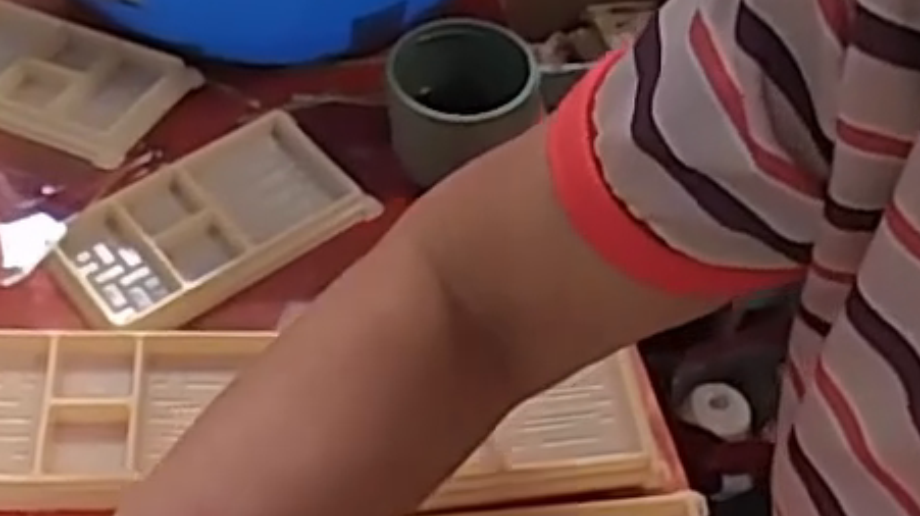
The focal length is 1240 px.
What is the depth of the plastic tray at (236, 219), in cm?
56.0
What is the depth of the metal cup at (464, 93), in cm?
57.2
